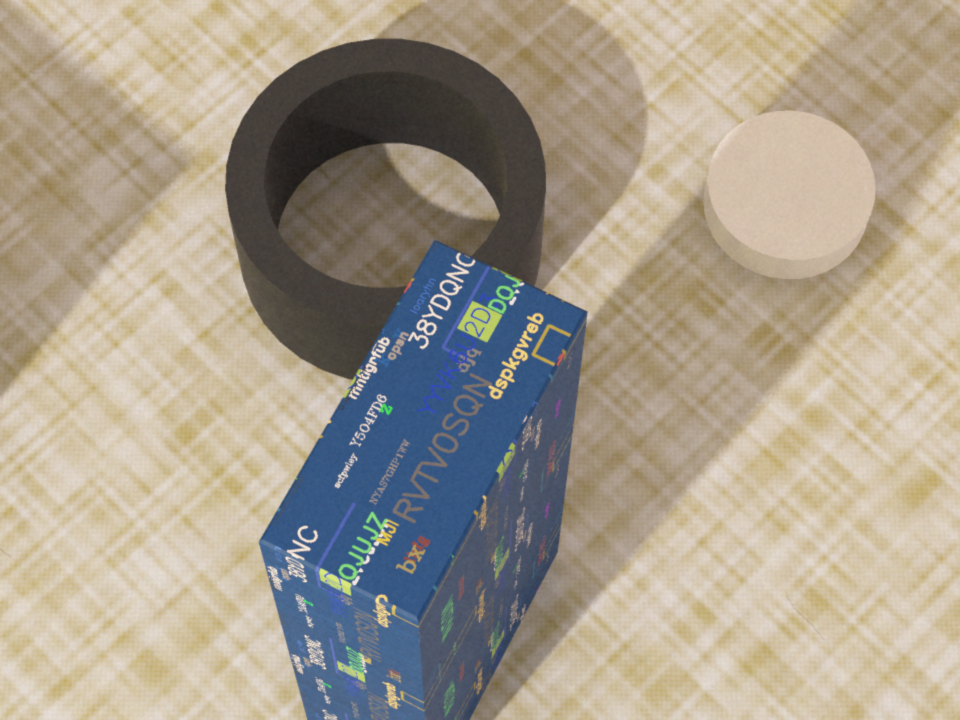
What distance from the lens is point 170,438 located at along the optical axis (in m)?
0.712

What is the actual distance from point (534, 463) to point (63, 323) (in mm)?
229

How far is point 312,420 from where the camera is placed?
0.714m

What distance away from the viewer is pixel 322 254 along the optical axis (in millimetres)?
737

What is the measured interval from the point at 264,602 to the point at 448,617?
0.165m

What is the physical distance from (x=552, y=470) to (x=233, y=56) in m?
0.240

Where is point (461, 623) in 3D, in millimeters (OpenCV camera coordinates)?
(-5, 67, 563)

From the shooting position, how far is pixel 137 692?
2.229 ft

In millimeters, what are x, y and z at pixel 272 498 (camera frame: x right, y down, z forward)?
(-66, 44, 704)

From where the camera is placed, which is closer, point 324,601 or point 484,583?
point 324,601

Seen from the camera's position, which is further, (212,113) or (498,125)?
(212,113)

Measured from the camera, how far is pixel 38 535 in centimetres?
69.9

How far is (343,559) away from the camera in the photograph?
50.1 centimetres

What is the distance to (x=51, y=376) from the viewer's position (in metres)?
0.720

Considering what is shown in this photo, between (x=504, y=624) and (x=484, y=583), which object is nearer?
(x=484, y=583)

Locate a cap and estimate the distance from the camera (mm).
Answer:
(788, 194), 730 mm

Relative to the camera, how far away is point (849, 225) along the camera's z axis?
0.725 m

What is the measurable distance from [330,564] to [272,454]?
0.695ft
